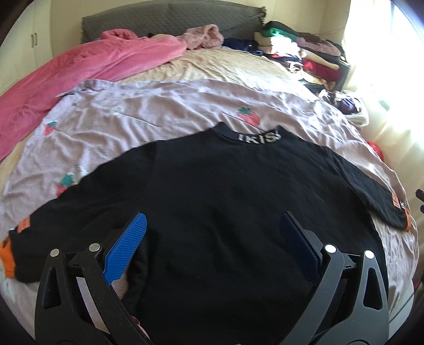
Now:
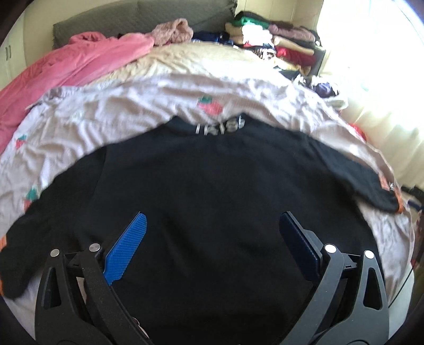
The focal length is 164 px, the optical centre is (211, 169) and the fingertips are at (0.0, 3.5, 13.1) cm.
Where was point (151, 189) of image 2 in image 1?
[202, 188]
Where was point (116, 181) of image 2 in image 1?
[168, 177]
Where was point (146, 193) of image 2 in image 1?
[197, 191]
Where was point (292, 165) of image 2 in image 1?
[319, 178]
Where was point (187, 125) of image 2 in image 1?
[231, 132]
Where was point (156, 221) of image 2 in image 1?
[206, 216]
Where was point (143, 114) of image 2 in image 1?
[188, 117]
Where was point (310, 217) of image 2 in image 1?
[330, 226]
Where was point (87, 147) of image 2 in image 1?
[132, 142]
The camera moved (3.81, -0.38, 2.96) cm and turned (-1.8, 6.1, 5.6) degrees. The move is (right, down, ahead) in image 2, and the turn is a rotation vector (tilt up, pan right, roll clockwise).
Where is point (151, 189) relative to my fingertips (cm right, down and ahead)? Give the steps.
Same point in image 1: (202, 188)
Lens distortion: too large to triangulate
Estimated depth ~ 18.4 cm
Right of the camera ~ -7.1 cm
Down from the camera ~ 2.4 cm
From the fingertips = (right, down, depth) - fingertips = (-7.1, 2.4, 18.4) - (0.0, 3.5, 13.1) = (-7.1, -1.1, 5.3) cm
Between the fingers? no
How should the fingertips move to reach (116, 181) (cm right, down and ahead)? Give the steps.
Same point in image 1: (168, 177)
Lens distortion: too large to triangulate
Estimated depth ~ 18.1 cm
Right of the camera ~ -12.0 cm
Down from the camera ~ 1.5 cm
From the fingertips = (right, down, depth) - fingertips = (-12.0, 1.5, 18.1) - (0.0, 3.5, 13.1) = (-12.0, -2.0, 5.0) cm
Between the fingers? no
